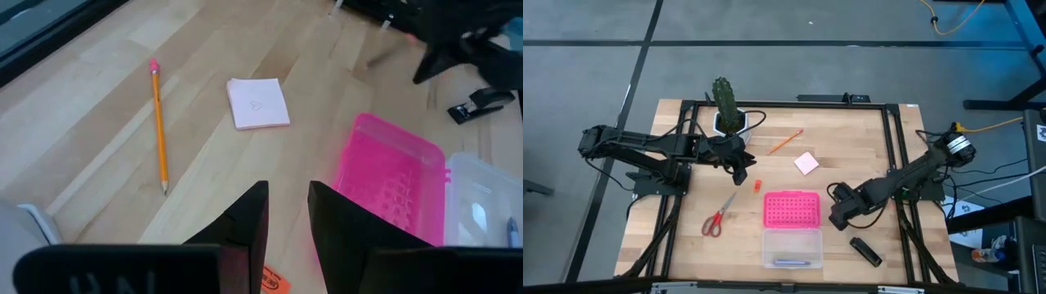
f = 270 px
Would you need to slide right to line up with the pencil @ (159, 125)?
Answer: No
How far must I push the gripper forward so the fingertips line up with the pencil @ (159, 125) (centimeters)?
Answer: 21.8cm
